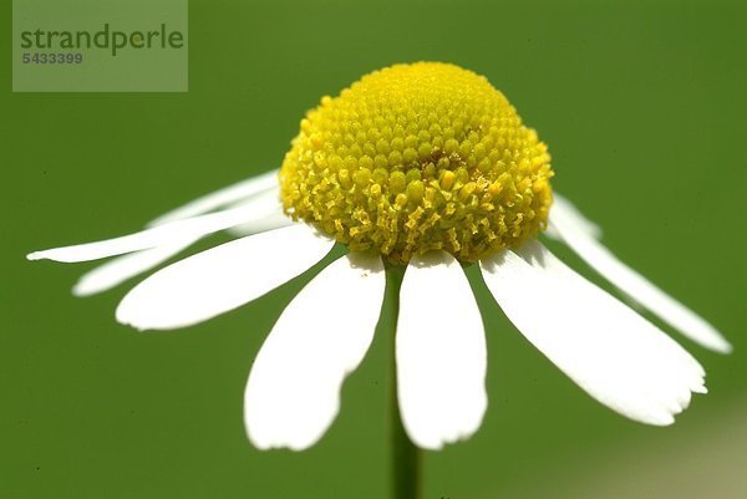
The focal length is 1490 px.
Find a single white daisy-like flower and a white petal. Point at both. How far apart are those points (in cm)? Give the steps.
Single white daisy-like flower: pixel (422, 222), depth ≈ 4.1 cm
White petal: pixel (163, 232), depth ≈ 4.4 cm
Gap in the image plane ≈ 0.8 cm
Depth gap = 4.4 − 4.1 = 0.3 cm
Distance = √(gap in the image plane² + depth gap²) = √(0.8² + 0.3²) = 0.9 cm
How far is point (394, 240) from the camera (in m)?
0.041
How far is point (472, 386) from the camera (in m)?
0.036
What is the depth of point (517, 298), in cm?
4.1
